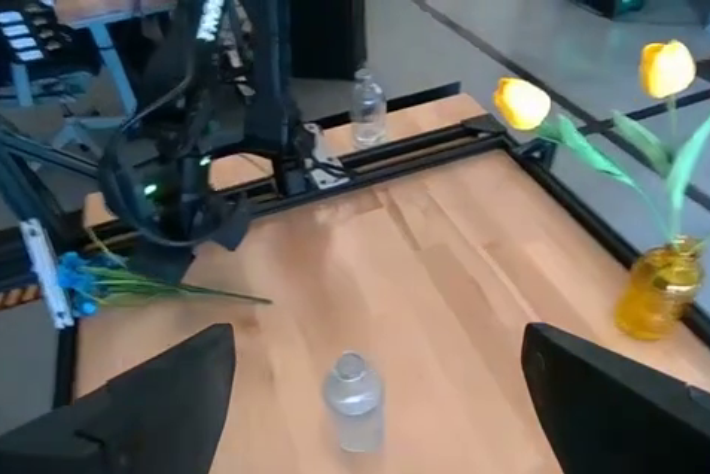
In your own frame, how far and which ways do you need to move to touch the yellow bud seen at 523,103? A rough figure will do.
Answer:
141 mm to the right, 42 mm up and 315 mm forward to get there.
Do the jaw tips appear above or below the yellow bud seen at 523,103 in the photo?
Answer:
In the photo, the jaw tips are below the yellow bud seen at 523,103.
